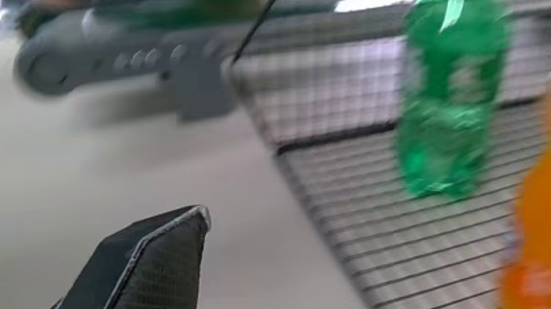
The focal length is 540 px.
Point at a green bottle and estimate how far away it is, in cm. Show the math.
Pixel: (456, 26)
Edges: (406, 55), (503, 63)
Size in the image = √((503 - 406)² + (63 - 55)²) = 97 px
Physical size ≈ 5.6 cm
Depth = focal length · physical size / size in the image = 540 · 5.6 / 97 = 31.2 cm
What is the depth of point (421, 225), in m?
0.33
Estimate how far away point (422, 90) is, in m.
0.31
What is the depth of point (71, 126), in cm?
42.5
